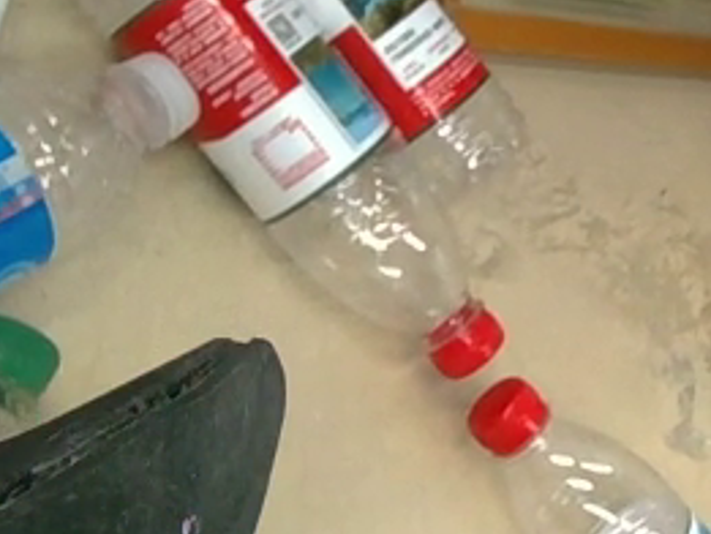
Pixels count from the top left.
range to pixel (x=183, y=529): 13.0 centimetres
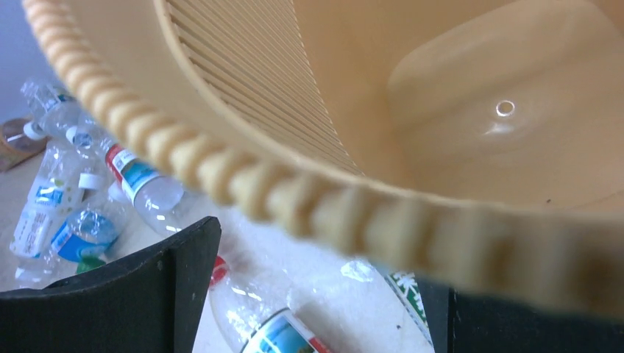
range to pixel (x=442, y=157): 28.8 centimetres
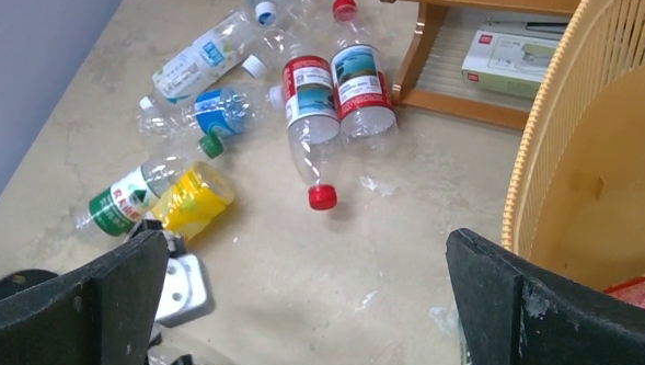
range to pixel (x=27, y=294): 9.1 centimetres
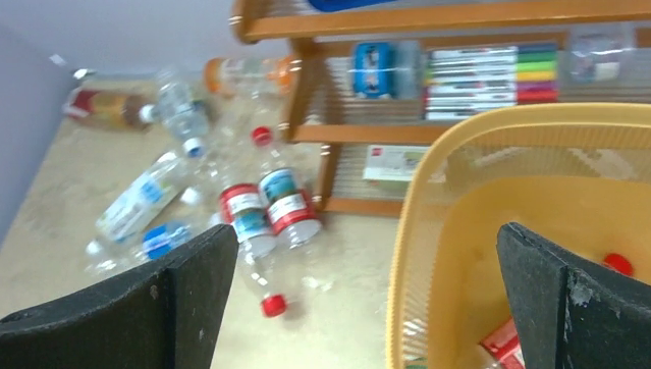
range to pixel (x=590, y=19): 32.0 centimetres
